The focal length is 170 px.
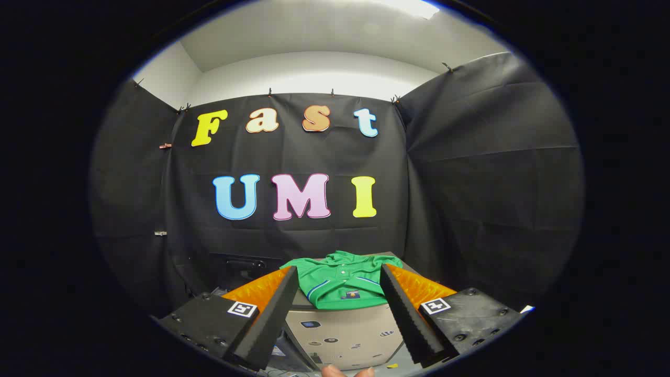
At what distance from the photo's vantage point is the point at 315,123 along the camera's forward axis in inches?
42.59

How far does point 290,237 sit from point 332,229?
0.27 m

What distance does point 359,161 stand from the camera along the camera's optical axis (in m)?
1.12

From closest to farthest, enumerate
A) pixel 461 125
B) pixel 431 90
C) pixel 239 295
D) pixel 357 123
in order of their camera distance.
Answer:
pixel 239 295 → pixel 461 125 → pixel 431 90 → pixel 357 123

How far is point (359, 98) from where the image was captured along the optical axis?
1184mm

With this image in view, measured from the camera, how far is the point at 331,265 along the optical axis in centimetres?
48.7

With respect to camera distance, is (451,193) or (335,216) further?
(335,216)

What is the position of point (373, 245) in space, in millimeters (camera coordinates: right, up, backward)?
(231, -378, -1076)

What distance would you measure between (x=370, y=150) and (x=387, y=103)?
0.58 meters

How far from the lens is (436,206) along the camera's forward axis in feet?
3.02

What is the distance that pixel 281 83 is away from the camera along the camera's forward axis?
105.5cm

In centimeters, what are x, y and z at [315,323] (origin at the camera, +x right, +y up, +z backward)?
(-5.6, -35.4, -29.8)

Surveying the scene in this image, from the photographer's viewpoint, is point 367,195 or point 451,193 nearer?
point 451,193

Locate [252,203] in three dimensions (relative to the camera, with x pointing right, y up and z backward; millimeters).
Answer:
(-521, -59, -942)

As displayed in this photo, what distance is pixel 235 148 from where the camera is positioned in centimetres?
93.9

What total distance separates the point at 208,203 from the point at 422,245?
1416 mm

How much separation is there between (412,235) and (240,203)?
44.18 inches

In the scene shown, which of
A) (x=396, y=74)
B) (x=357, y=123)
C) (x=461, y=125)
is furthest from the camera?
(x=396, y=74)

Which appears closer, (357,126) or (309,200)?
(309,200)

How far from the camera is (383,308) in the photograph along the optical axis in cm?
28.6

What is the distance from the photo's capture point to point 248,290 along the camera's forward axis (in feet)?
0.28

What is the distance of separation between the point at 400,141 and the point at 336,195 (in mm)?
695

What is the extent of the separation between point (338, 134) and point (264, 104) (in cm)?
63.0
